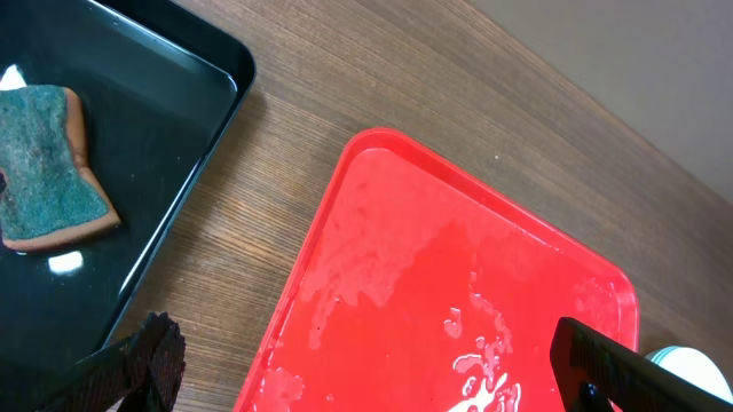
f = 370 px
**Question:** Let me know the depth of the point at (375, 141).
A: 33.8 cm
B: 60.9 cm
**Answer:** A

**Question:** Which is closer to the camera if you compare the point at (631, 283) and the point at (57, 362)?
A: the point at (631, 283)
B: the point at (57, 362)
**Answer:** B

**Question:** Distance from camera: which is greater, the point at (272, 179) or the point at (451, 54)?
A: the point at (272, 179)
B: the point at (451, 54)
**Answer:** B

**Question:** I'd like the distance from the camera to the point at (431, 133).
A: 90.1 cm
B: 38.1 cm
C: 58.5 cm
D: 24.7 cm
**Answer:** B

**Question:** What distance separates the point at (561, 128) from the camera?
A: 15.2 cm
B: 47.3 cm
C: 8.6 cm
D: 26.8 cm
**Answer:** B

